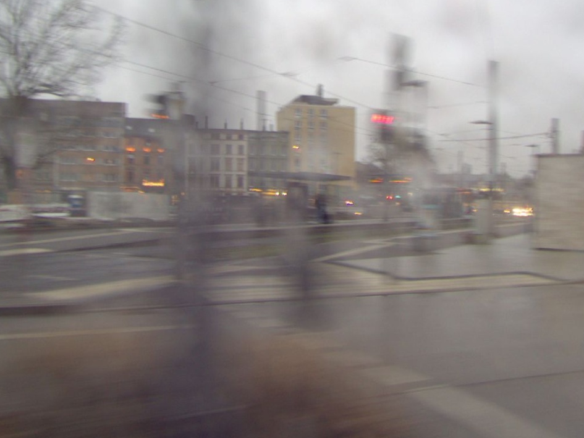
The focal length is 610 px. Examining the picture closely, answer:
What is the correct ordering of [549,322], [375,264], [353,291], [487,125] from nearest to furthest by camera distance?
[353,291] < [375,264] < [549,322] < [487,125]

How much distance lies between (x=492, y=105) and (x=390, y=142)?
15.3 m

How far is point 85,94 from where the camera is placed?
5410cm

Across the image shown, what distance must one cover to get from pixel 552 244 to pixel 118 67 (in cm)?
1429

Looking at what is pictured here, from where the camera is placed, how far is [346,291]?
10397 millimetres

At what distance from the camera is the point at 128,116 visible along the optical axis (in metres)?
11.2

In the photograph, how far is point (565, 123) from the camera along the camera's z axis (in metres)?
19.0

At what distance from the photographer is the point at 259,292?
32.6ft

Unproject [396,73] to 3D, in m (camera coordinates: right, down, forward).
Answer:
(1.99, -2.68, 11.67)

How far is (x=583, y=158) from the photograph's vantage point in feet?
61.7

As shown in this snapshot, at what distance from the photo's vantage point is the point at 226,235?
295cm

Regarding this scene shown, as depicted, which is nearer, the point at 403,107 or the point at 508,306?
the point at 508,306

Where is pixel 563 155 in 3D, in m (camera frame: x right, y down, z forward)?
(8.30, -1.87, 19.11)

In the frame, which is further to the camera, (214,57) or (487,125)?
(487,125)

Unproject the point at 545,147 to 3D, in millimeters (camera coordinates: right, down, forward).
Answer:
(7839, -2159, 19311)

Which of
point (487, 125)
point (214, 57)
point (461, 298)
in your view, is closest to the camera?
point (214, 57)

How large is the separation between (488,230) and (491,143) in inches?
137

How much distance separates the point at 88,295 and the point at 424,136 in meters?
11.1

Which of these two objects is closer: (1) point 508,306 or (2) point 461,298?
(1) point 508,306

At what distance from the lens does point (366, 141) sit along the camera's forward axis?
1150 centimetres

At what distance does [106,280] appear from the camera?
10.8 meters

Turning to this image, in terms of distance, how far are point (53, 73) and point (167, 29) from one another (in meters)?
45.2

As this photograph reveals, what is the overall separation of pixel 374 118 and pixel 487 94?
16.0 metres
